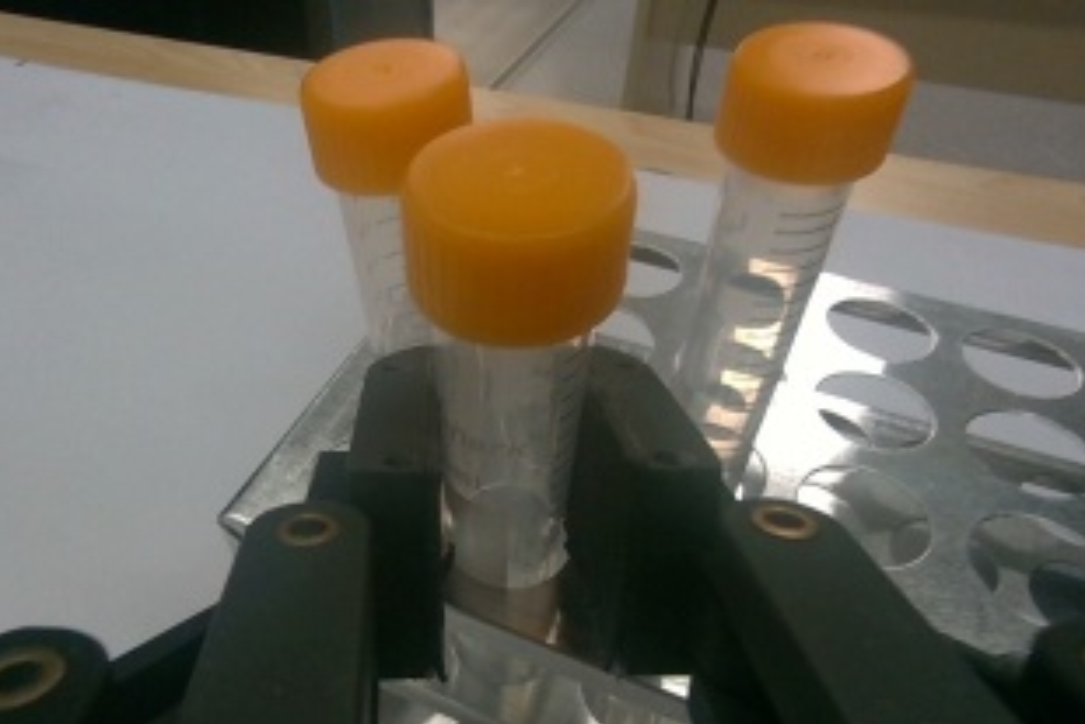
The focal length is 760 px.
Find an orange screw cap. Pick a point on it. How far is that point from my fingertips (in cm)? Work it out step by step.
Where the fingertips would meet: pixel (507, 463), depth ≈ 11.2 cm
Orange screw cap: pixel (383, 96), depth ≈ 8.7 cm
Ahead = object depth − fingertip depth = 8.7 − 11.2 = -2.5 cm
Right of the fingertips ≈ -1.6 cm
Down from the fingertips ≈ -4.4 cm
Distance = √(ahead² + right² + down²) = √((-2.5)² + (-1.6)² + (-4.4)²) = 5.3 cm
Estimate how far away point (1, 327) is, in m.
0.261
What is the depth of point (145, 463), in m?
0.217
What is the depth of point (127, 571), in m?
0.192
